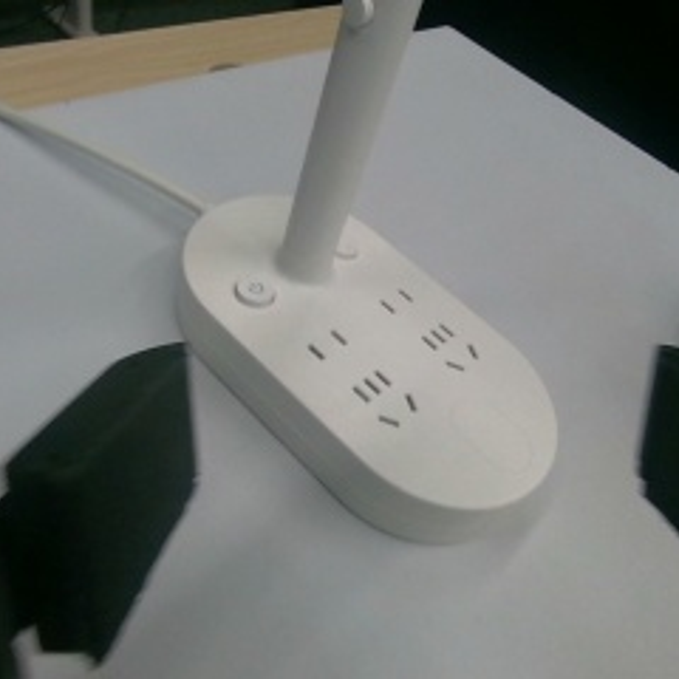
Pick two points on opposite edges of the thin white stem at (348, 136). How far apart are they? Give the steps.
True size: about 2.0 cm
Edges: (314, 125), (370, 143)
Size in pixels = sqrt((370 - 314)^2 + (143 - 125)^2) = 59 px
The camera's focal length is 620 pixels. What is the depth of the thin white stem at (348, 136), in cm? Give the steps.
Distance = focal length * true size / size in pixels = 620 * 2.0 / 59 = 21.0 cm
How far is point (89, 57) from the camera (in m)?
0.416
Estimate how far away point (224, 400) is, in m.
0.245
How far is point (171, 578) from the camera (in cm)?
19.6
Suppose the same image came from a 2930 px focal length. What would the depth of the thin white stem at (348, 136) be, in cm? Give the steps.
Distance = focal length * true size / size in pixels = 2930 * 2.0 / 59 = 99.3 cm
